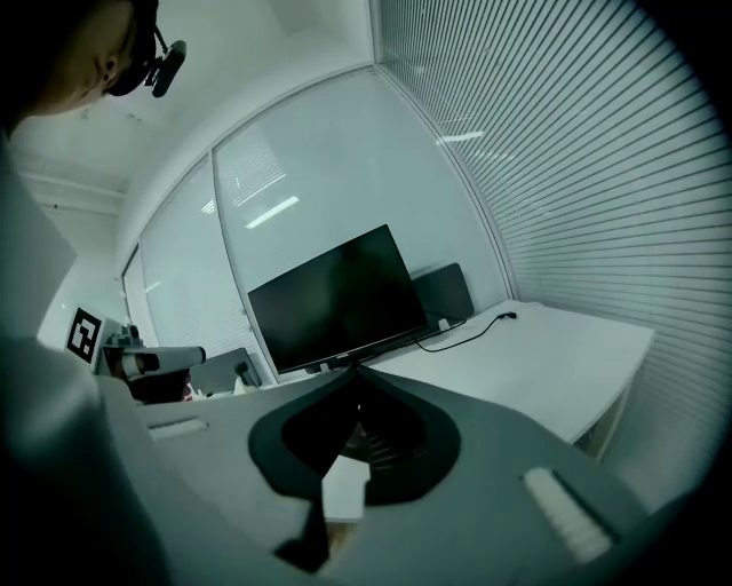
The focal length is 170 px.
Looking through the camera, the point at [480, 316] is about 27 in away.
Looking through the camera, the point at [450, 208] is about 29 in away.
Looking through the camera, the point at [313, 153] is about 30 in away.
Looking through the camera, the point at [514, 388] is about 12 in away.
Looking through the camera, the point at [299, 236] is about 32 in away.
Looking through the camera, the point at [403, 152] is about 28 in away.
